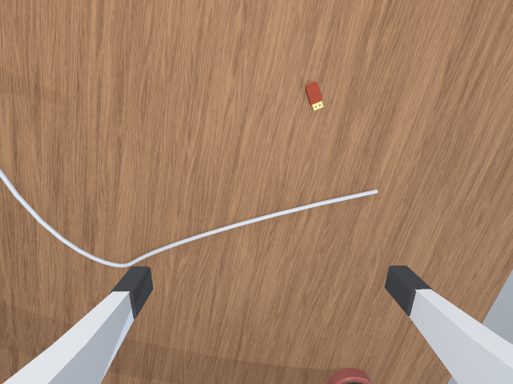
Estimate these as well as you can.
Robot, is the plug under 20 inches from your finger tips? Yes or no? yes
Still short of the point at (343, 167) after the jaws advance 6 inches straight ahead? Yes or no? yes
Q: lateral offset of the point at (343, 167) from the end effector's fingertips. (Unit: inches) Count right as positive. 5.3
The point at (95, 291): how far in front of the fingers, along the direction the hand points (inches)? 9.9
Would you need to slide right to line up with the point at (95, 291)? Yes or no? no
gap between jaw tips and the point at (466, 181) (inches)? 16.3
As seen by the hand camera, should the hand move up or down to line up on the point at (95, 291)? down
